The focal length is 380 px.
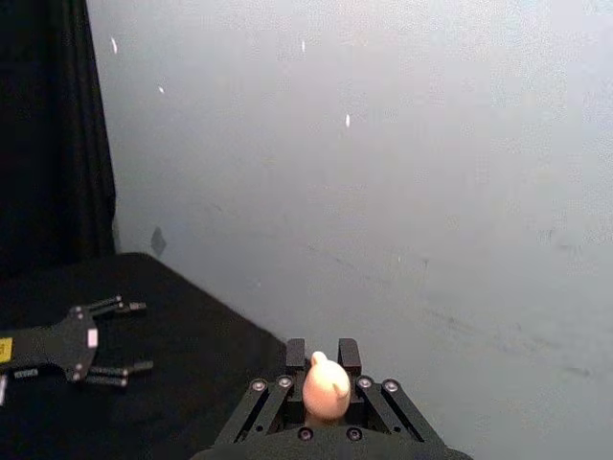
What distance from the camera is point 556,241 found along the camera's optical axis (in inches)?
13.20

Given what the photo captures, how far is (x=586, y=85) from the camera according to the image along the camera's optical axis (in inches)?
11.74

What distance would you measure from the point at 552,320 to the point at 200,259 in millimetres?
588

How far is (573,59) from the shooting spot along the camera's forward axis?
300 millimetres

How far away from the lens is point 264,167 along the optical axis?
56.8 cm

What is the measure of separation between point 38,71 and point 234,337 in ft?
2.355

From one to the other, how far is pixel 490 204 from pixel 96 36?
894 millimetres

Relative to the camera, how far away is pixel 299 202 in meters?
0.536

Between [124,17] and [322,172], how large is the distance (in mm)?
562

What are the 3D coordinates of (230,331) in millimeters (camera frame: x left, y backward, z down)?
(123, -630, 169)

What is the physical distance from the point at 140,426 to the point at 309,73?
1.564ft

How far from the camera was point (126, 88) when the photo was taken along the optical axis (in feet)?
2.593

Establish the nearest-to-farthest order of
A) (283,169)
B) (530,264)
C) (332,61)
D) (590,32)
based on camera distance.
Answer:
(590,32), (530,264), (332,61), (283,169)

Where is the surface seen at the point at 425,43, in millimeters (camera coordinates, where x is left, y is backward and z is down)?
(-121, -373, -186)

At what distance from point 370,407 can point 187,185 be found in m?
0.658

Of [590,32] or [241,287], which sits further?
[241,287]

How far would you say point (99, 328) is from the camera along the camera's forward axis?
0.616 meters

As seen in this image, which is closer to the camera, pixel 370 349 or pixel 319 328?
pixel 370 349

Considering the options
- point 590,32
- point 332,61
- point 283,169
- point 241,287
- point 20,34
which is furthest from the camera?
point 20,34

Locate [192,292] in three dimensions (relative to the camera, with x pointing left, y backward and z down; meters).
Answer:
(0.219, -0.736, 0.122)

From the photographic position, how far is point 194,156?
681 millimetres

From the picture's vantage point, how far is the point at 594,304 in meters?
0.327

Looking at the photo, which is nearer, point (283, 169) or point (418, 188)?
point (418, 188)
